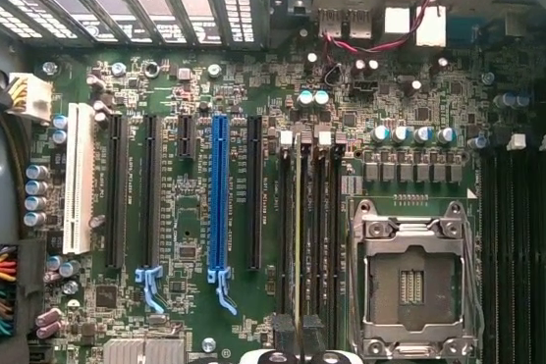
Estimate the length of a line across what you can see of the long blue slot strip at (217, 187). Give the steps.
Real span ≈ 10.9 cm
Endpoints: (215, 115), (222, 305)
Apparent span = sqrt((222 - 215)^2 + (305 - 115)^2) = 190 px
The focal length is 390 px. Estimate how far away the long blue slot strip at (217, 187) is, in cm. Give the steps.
Depth = focal length * real span / apparent span = 390 * 10.9 / 190 = 22.4 cm
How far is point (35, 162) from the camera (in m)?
0.232
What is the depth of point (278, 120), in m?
0.238
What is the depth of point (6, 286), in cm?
20.5
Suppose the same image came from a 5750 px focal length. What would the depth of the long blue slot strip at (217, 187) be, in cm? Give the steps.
Depth = focal length * real span / apparent span = 5750 * 10.9 / 190 = 329.9 cm
